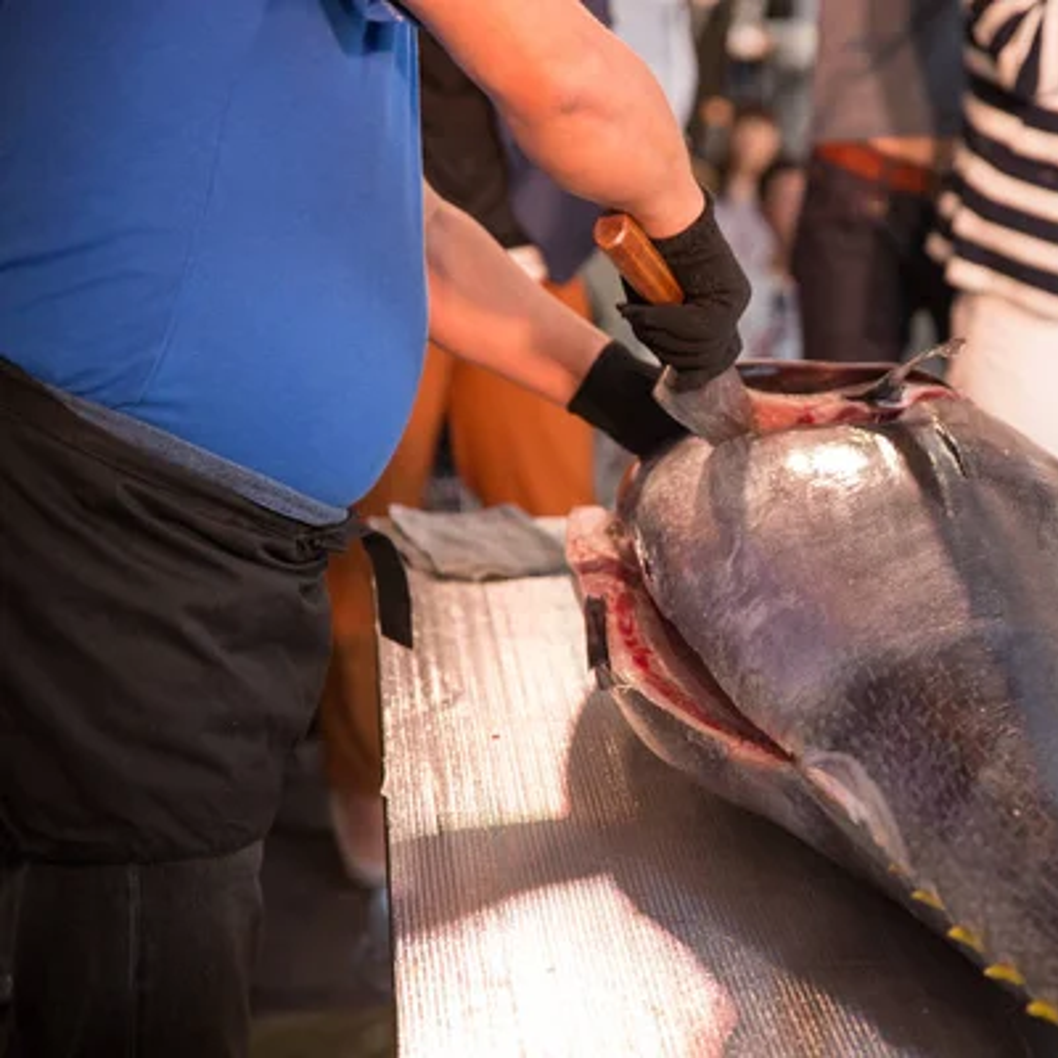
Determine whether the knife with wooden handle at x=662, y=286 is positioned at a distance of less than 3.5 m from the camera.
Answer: Yes.
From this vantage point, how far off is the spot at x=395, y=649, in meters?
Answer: Roughly 2.826 m.
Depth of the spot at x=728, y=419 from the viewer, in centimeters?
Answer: Roughly 262.3 cm.
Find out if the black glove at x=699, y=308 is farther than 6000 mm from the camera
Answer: No.
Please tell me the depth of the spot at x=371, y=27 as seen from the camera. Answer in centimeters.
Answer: Roughly 248.3 cm.
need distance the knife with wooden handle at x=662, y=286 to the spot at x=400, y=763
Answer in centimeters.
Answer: Roughly 54.2 cm.
